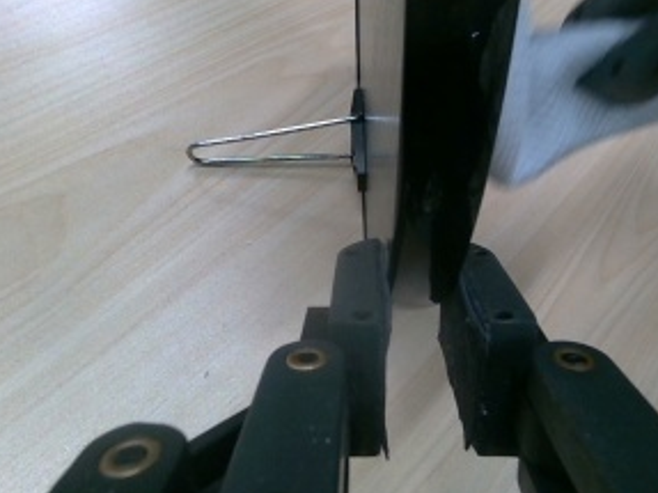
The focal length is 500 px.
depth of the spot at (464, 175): 6.6 centimeters
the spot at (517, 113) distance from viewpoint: 13.4 centimeters
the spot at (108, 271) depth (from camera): 19.0 centimeters
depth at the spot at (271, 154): 22.5 centimeters
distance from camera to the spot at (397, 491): 16.7 centimeters
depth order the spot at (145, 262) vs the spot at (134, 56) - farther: the spot at (134, 56)
